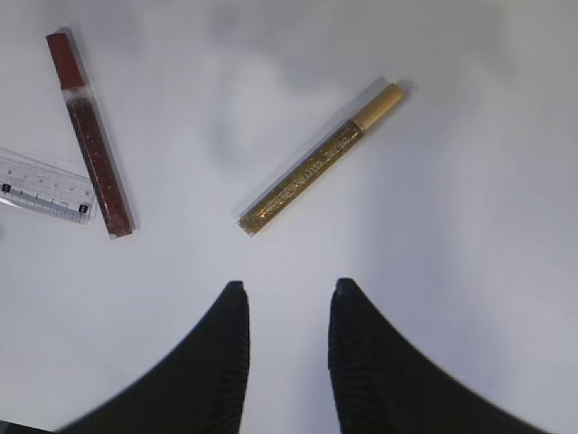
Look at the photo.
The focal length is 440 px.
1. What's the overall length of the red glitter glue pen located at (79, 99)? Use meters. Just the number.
0.131
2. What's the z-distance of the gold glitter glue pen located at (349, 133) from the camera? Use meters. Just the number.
0.271
